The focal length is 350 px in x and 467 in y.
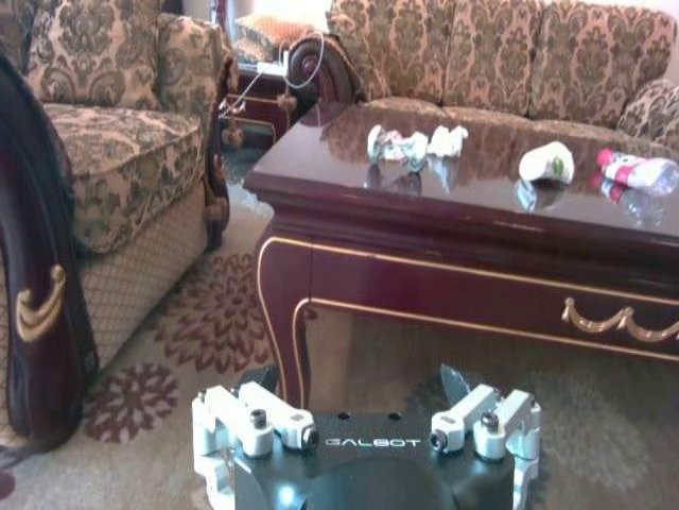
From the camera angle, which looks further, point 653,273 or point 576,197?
point 576,197

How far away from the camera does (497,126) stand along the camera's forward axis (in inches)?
44.91

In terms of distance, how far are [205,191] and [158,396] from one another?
0.610 metres

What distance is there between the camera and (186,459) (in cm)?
78.7

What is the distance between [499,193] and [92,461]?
0.956 metres

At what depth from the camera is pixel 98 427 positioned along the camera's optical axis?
822mm

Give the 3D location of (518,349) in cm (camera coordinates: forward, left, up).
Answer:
(117.7, -60.0, -23.7)

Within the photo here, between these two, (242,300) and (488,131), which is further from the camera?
(242,300)

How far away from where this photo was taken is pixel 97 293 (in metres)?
0.830

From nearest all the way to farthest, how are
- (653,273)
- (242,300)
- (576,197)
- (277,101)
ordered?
(653,273) → (576,197) → (242,300) → (277,101)

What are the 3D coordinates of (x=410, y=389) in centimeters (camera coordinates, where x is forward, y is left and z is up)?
(100.5, -19.4, -29.0)

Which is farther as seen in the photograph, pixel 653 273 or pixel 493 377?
pixel 493 377

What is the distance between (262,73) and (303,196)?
1.401m

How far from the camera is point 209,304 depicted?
1203 mm

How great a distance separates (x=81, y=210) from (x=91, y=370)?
293 millimetres

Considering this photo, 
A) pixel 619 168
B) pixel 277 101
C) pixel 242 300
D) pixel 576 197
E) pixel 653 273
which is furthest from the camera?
pixel 277 101

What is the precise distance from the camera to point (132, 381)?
3.058ft

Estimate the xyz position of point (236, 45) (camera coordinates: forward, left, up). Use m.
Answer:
(2.177, 0.681, 1.005)

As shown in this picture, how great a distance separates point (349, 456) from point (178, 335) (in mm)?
1104

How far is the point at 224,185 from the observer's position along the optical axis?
1448 mm

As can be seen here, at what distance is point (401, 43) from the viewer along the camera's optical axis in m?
2.103

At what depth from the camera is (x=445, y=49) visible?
6.900 feet

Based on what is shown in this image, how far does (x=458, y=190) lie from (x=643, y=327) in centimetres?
41.2
